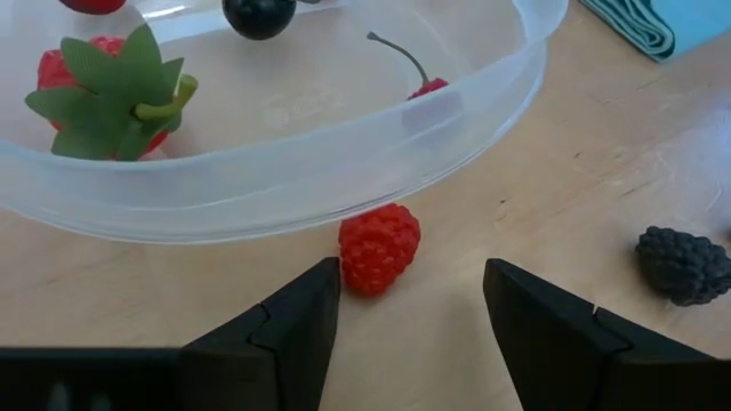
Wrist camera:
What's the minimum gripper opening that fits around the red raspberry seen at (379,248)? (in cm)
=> 2.3 centimetres or so.
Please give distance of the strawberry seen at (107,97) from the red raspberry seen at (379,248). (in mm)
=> It's about 79 millimetres.
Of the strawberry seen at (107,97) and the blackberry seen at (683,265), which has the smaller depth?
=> That's the strawberry.
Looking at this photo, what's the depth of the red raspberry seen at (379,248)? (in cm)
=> Depth: 10.1 centimetres.
